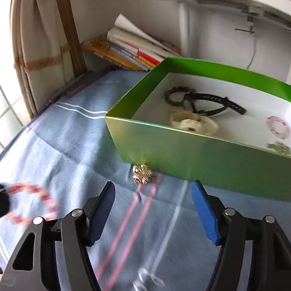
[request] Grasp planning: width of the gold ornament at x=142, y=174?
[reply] 22 mm.
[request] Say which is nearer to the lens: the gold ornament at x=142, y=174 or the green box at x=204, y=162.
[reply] The green box.
